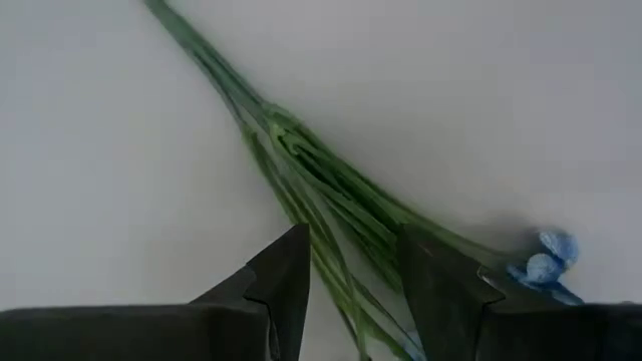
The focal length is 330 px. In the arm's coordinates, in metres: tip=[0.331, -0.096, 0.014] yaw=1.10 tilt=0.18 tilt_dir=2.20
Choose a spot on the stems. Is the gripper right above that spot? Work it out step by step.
Stems: pixel (367, 214)
Where the gripper would land: (350, 231)
Offset right in the image ≈ 0.007 m
Offset up in the image ≈ 0.007 m
Image right, in the arm's axes = (cos(yaw), sin(yaw)) = (cos(1.10), sin(1.10)) = (0.454, 0.891)
Image up, in the arm's axes = (-sin(yaw), cos(yaw)) = (-0.891, 0.454)
Move = offset right · image right + offset up · image up = 0.007 · (0.454, 0.891) + 0.007 · (-0.891, 0.454) = (-0.003, 0.009) m
New position = tip + move = (0.331, -0.096) + (-0.003, 0.009) = (0.328, -0.087) m
Length of the move = √((-0.003)² + 0.009²) = 0.009 m
Lined up (within 0.02 m)? 0.009 < 0.02, so yes
